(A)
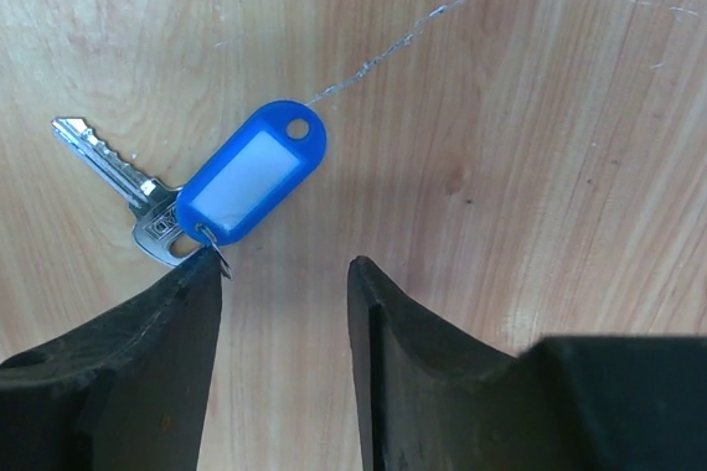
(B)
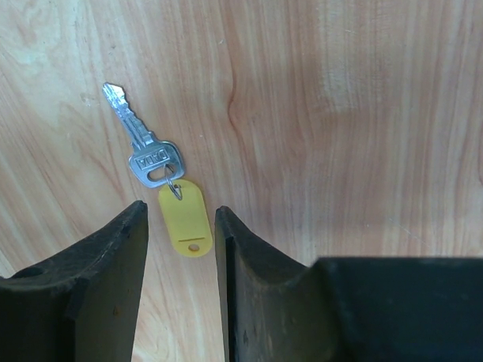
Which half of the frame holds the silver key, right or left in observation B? left
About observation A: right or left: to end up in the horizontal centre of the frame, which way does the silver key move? right
